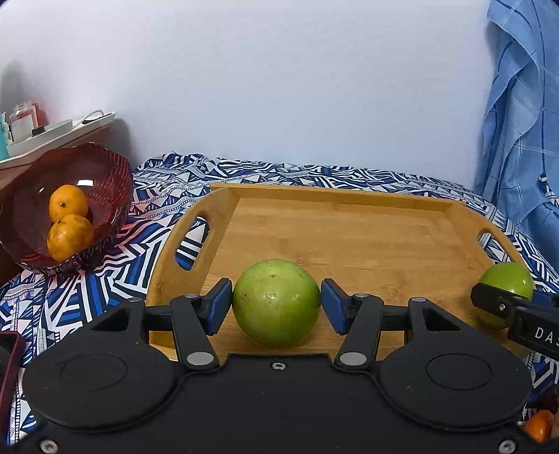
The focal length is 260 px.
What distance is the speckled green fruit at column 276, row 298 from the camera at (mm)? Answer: 132 millimetres
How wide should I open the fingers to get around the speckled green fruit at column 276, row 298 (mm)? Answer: 51 millimetres
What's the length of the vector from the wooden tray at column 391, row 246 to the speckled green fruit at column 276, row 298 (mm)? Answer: 182 millimetres
